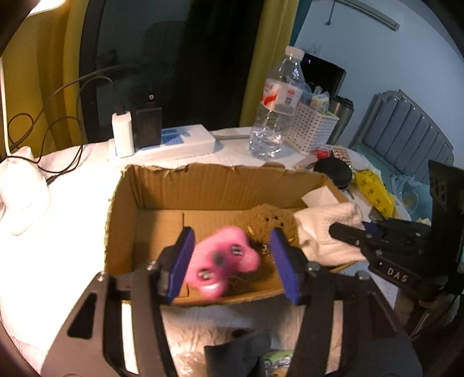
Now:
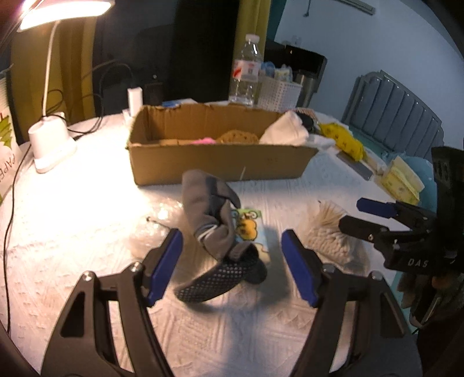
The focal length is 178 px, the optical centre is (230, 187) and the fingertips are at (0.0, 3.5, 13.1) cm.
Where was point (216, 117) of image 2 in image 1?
[241, 184]
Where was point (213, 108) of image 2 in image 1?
[238, 171]
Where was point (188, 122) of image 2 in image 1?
[199, 189]
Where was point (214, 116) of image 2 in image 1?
[239, 182]
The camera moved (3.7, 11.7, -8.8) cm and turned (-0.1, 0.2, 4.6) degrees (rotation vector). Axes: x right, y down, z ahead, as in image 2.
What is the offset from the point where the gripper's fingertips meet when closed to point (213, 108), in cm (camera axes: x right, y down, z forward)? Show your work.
Same point in image 1: (238, 171)
Lens distortion: too large to triangulate
Depth by eye ~ 28.3 cm
Right of the camera ~ -3.0 cm
Down from the camera ~ -13.6 cm
Offset = (right, down, depth) - fingertips = (-3.0, -13.6, 28.3) - (0.0, 3.5, 13.1) = (-3.0, -17.1, 15.2) cm
Would the fingertips close on that exact spot? no
